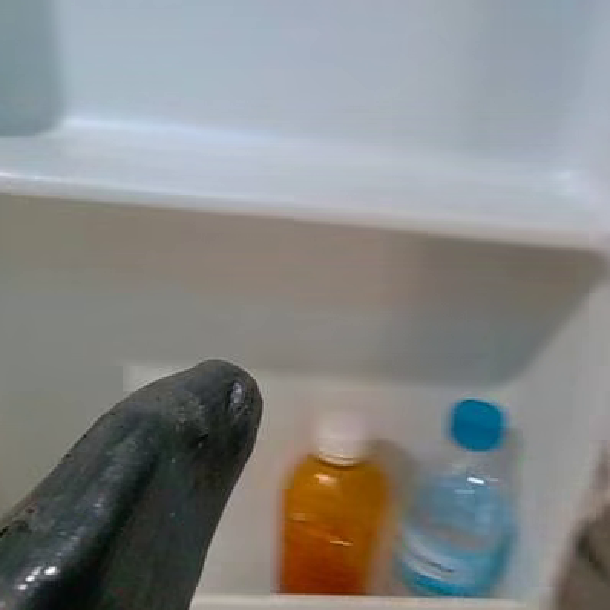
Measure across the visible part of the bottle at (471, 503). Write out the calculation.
Real span ≈ 5.0 cm
Endpoints: (419, 488), (512, 516)
Span in pixels = √((512 - 419)² + (516 - 488)²) = 97 px
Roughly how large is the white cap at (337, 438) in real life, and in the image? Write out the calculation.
Real span ≈ 2.8 cm
Endpoints: (314, 438), (370, 438)
Span in pixels = 370 - 314 = 56 px
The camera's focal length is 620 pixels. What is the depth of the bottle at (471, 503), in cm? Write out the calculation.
Distance = focal length × real span / span in pixels = 620 × 5.0 / 97 = 32.0 cm
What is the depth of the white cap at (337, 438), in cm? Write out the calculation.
Distance = focal length × real span / span in pixels = 620 × 2.8 / 56 = 31.0 cm
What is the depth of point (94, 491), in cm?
6.2
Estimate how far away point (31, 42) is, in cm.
24.0
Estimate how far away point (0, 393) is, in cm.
31.6
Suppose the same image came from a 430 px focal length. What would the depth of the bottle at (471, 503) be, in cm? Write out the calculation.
Distance = focal length × real span / span in pixels = 430 × 5.0 / 97 = 22.2 cm
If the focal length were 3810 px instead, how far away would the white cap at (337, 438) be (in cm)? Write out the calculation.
Distance = focal length × real span / span in pixels = 3810 × 2.8 / 56 = 190.5 cm
